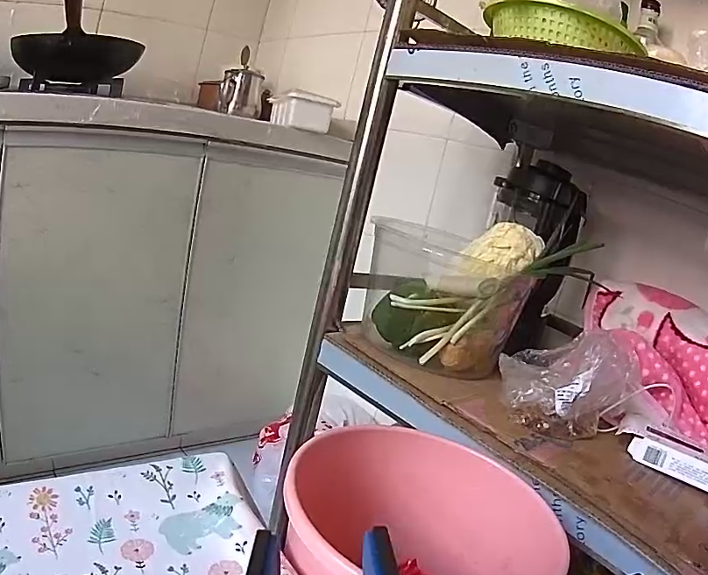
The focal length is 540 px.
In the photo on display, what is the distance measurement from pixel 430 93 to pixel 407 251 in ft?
0.834

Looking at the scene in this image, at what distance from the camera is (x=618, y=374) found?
49.5cm

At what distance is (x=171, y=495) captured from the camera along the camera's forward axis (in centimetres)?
35.7

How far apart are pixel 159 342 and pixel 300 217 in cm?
41.7

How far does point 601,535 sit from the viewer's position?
42.2 cm

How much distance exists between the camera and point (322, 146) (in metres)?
1.194

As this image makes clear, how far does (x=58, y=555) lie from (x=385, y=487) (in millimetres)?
295

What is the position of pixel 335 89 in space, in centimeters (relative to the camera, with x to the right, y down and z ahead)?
(-4.3, -52.0, 134.5)

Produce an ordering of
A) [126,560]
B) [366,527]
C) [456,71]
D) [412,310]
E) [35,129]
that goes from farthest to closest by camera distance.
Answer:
[35,129] → [412,310] → [456,71] → [366,527] → [126,560]

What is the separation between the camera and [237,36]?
1558 mm

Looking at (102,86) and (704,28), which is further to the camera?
(102,86)

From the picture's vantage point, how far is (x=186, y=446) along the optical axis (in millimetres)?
1207

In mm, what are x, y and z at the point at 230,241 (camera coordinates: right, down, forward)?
(-258, -103, 1128)

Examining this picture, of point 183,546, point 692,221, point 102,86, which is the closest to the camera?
point 183,546

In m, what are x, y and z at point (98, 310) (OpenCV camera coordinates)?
(-0.493, 0.027, 0.970)

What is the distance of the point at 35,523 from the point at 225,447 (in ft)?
3.358

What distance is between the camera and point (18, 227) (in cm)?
82.0

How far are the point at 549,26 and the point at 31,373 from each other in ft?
3.349

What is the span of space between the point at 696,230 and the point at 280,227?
83.7 cm

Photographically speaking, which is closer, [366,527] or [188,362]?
[366,527]

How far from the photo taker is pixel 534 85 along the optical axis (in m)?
0.505

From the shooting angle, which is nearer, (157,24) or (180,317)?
(180,317)

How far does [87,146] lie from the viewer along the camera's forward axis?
86.5 centimetres
